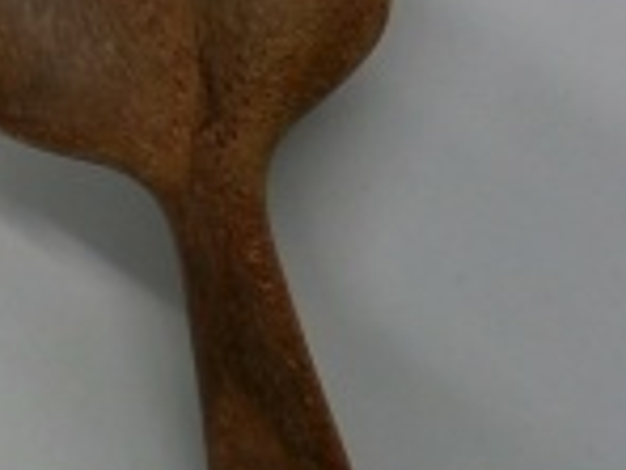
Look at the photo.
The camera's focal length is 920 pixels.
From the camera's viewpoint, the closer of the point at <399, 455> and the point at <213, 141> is the point at <213, 141>.
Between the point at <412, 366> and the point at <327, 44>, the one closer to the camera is the point at <327, 44>.
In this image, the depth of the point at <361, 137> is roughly 19.1 centimeters.
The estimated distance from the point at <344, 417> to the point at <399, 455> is 1.3 centimeters.
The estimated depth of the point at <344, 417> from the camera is 18.6 centimeters.
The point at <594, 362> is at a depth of 19.7 centimeters.
